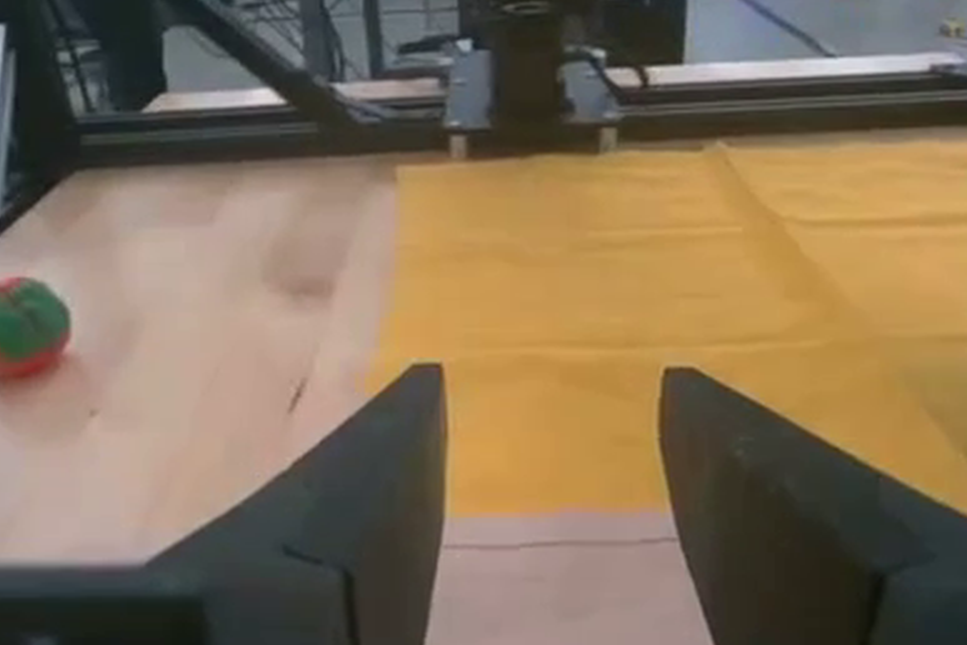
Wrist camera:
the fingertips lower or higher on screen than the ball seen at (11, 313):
Lower
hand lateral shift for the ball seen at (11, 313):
Left 215 millimeters
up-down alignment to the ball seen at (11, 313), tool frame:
Down 82 millimeters
